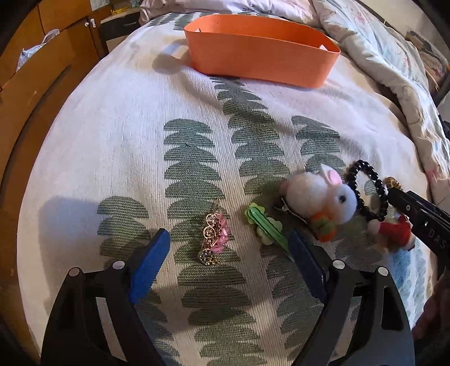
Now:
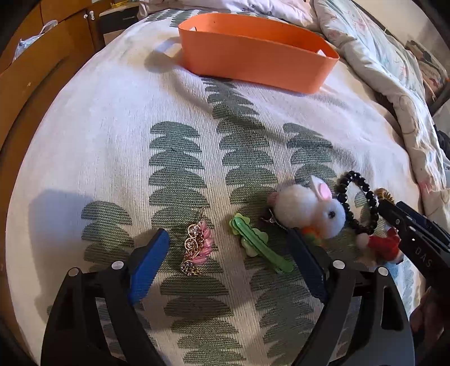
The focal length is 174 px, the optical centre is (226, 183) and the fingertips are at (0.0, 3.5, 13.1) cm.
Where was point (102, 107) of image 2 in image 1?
[113, 108]
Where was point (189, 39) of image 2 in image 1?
[195, 41]
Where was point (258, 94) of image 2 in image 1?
[266, 90]
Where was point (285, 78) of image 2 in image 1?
[290, 74]
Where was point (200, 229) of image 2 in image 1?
[217, 218]
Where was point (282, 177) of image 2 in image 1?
[293, 167]
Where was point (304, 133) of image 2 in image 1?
[311, 124]
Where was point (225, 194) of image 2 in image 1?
[239, 186]
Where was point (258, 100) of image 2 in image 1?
[266, 96]
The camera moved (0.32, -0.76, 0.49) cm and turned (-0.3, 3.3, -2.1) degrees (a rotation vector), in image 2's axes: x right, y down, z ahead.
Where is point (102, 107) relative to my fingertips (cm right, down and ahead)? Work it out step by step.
In image 1: (113, 108)
Lens distortion: too large to triangulate
Depth ≈ 14.0 cm
Right of the camera ≈ -13.5 cm
Down from the camera ≈ -8.3 cm
From the fingertips = (right, down, depth) - fingertips = (-13.5, -8.3, 14.0) - (0.0, 3.5, 13.1) = (-13.5, -11.8, 0.9) cm
Would closing now pinch that exact spot? no
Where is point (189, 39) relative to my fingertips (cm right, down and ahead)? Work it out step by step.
In image 1: (195, 41)
Lens distortion: too large to triangulate
Depth ≈ 13.9 cm
Right of the camera ≈ -4.1 cm
Down from the camera ≈ -15.7 cm
From the fingertips = (right, down, depth) - fingertips = (-4.1, -15.7, 13.9) - (0.0, 3.5, 13.1) = (-4.1, -19.2, 0.8) cm
Would closing now pinch that exact spot? no
